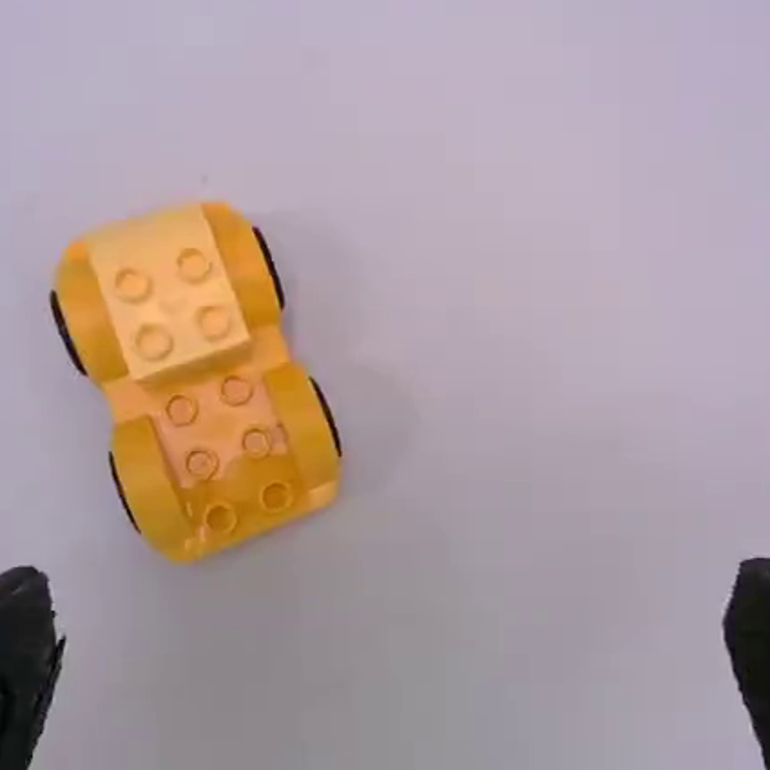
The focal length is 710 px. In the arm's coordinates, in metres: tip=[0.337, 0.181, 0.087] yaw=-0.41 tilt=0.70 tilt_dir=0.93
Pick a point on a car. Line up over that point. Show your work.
Car: at (167, 298)
Spot straight below the gripper: (317, 549)
Error right in the image ≈ -0.043 m
Error up in the image ≈ 0.065 m
Image right, in the arm's axes = (cos(yaw), sin(yaw)) = (cos(-0.41), sin(-0.41)) = (0.917, -0.399)
Image up, in the arm's axes = (-sin(yaw), cos(yaw)) = (0.399, 0.917)
Move = error right × image right + error up × image up = -0.043 × (0.917, -0.399) + 0.065 × (0.399, 0.917) = (-0.013, 0.077) m
Target = tip + move = (0.337, 0.181) + (-0.013, 0.077) = (0.324, 0.258) m
Length of the move = √((-0.013)² + 0.077²) = 0.078 m
Lined up before moving (within 0.02 m)? 0.078 ≥ 0.02, so no
